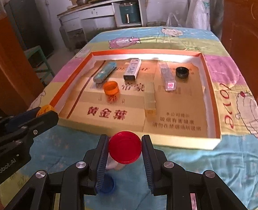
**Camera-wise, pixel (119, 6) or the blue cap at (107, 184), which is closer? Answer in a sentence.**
Out of pixel (119, 6) and the blue cap at (107, 184), closest to the camera is the blue cap at (107, 184).

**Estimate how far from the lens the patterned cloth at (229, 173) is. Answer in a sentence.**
The distance between the lens and the patterned cloth at (229, 173) is 0.135 metres.

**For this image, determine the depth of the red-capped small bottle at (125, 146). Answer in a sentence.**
Looking through the camera, the red-capped small bottle at (125, 146) is about 0.122 metres away.

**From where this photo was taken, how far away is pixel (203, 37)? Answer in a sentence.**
Relative to the camera, pixel (203, 37) sits at a depth of 0.419 metres.

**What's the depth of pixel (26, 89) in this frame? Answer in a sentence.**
Pixel (26, 89) has a depth from the camera of 0.290 metres.

